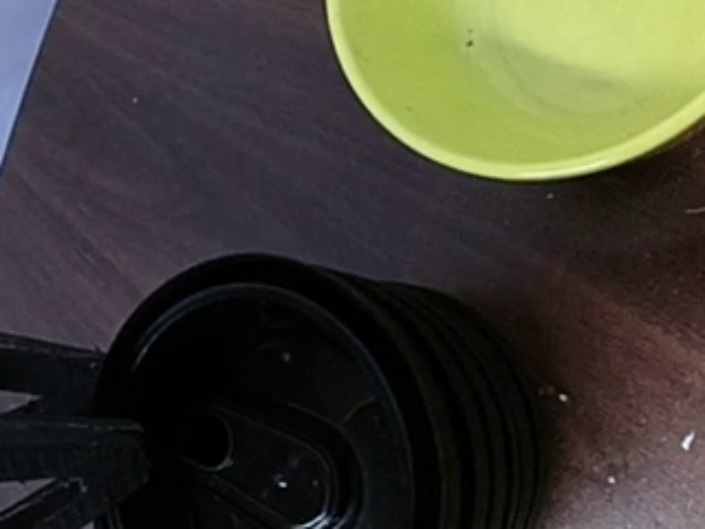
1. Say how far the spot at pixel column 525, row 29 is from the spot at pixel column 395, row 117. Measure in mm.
56
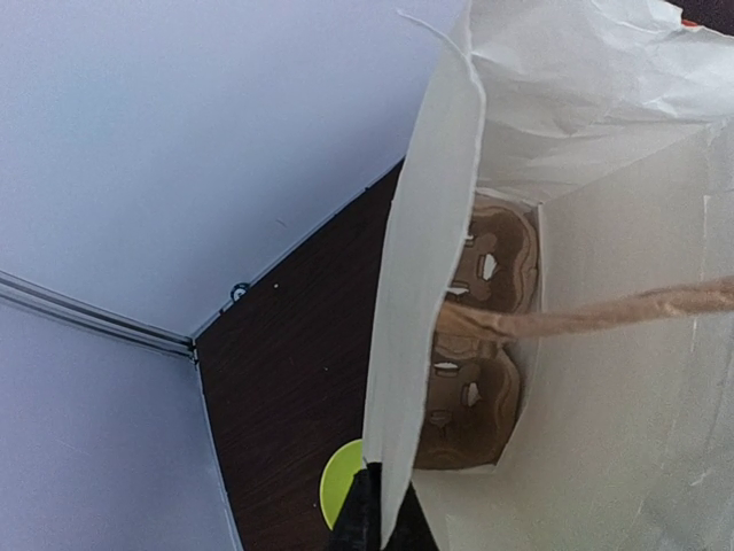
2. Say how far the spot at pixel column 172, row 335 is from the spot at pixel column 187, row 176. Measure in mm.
323
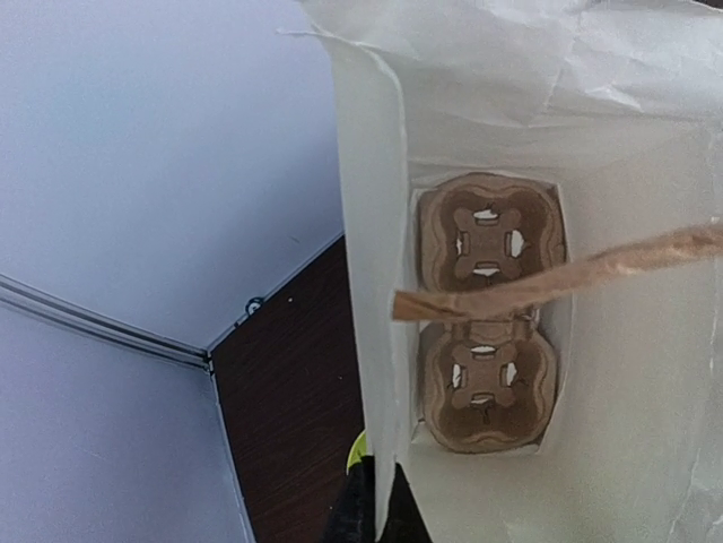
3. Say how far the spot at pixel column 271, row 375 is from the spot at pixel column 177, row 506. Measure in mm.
248
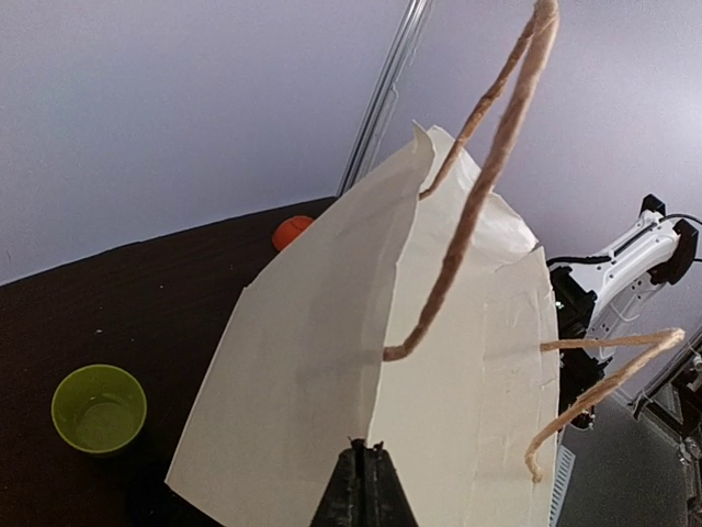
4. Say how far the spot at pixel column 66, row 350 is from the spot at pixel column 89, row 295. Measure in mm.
113
